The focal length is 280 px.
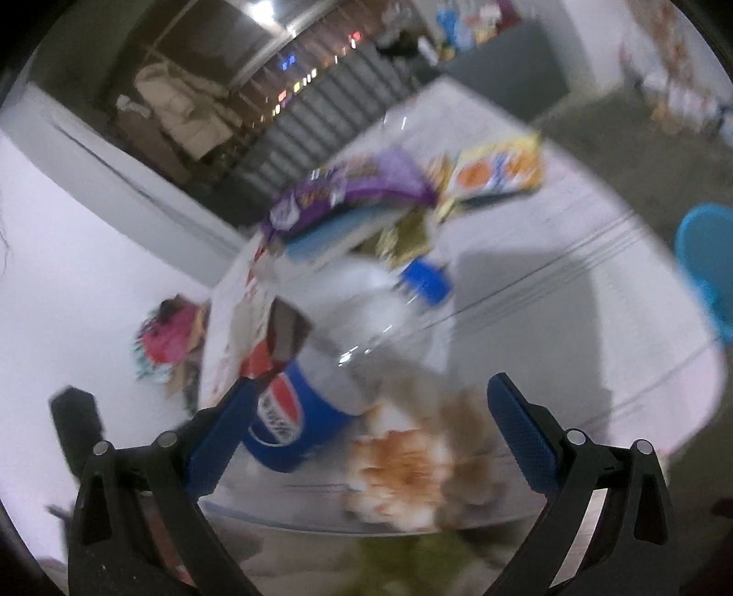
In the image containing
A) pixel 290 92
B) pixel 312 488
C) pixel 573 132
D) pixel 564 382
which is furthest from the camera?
pixel 290 92

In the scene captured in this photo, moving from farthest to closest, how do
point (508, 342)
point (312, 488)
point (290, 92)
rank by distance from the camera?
point (290, 92)
point (312, 488)
point (508, 342)

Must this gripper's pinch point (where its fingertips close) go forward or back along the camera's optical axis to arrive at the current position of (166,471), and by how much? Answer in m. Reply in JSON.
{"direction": "back", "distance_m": 0.082}

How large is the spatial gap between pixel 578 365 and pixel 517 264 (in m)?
0.102

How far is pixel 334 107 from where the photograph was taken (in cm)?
203.0

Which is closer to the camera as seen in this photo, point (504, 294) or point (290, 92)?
point (504, 294)

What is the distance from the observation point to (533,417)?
0.241ft

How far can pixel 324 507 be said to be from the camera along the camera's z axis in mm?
233

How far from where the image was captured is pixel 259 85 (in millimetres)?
1752

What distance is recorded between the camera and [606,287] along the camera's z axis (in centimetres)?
15.4

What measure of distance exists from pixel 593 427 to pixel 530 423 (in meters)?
0.116

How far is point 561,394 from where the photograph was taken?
15.1cm

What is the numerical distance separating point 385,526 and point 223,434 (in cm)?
19.2

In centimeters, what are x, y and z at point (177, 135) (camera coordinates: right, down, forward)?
(-138.2, -119.5, 136.3)

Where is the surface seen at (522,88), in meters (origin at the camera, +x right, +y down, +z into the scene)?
(0.587, -0.847, 0.744)

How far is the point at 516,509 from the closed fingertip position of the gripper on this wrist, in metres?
0.138

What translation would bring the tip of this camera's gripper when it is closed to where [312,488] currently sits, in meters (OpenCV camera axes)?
(-0.068, 0.164, 0.125)

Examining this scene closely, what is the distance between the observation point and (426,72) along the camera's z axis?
0.798 metres

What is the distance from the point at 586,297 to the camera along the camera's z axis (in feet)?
0.538

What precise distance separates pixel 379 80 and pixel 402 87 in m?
0.217

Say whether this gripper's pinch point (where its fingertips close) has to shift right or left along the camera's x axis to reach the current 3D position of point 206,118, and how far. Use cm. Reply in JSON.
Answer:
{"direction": "left", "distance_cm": 115.5}

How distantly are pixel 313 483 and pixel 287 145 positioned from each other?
8.951 ft

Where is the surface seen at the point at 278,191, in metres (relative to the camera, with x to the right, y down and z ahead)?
(-0.975, -1.162, 2.630)

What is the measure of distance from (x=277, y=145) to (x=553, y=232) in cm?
271.7

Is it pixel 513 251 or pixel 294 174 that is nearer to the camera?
pixel 513 251

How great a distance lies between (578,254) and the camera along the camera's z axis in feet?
0.588

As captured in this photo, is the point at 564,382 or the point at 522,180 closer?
the point at 564,382
